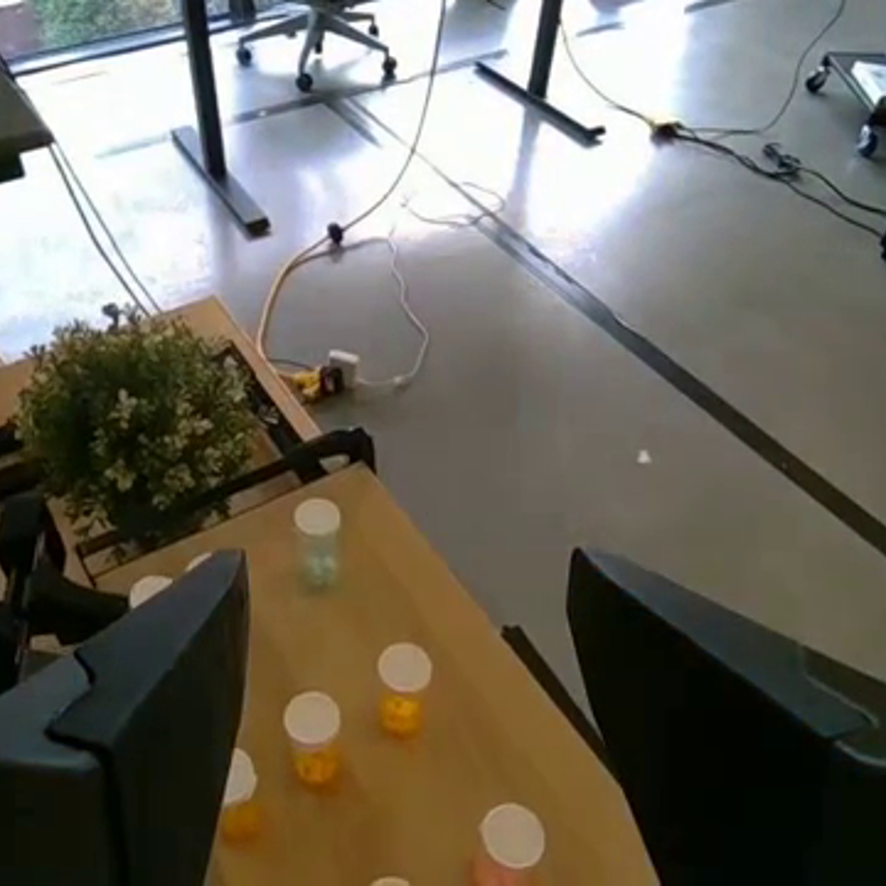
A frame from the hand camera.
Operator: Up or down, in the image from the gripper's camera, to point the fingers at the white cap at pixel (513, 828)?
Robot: down
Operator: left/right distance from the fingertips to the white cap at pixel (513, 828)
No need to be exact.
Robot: right by 6cm
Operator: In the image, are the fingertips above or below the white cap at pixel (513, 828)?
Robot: above
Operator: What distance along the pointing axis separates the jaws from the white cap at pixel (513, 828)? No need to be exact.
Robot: 17cm
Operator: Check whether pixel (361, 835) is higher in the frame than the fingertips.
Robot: no
